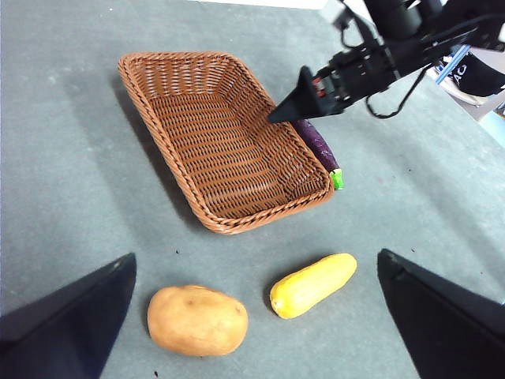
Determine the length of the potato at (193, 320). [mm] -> Around 88 mm
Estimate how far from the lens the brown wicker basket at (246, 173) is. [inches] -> Around 20.0 in
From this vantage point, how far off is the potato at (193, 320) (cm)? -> Around 30.4 cm
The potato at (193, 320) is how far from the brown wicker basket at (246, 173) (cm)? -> Around 24.7 cm
